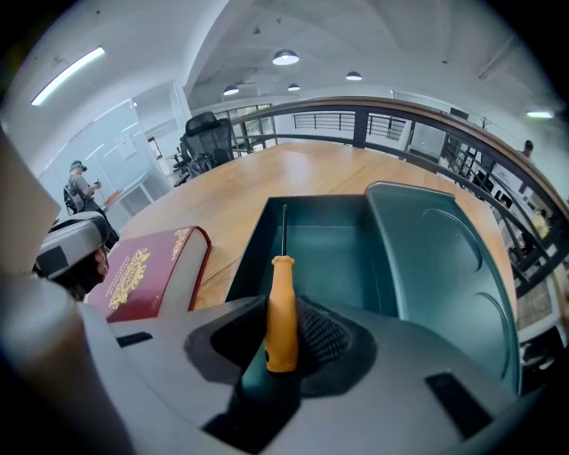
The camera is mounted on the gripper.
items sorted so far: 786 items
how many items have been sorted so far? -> 786 items have been sorted so far.
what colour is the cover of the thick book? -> dark red with gold decoration
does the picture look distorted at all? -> yes, it has a strong fisheye curve with dark corners.
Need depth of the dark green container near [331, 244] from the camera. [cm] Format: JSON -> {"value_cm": 17.2}
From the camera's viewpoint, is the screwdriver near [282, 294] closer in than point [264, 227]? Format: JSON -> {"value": true}
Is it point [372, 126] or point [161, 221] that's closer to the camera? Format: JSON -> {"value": "point [161, 221]"}
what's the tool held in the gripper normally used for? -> turning screws
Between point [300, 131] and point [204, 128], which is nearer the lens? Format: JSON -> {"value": "point [204, 128]"}
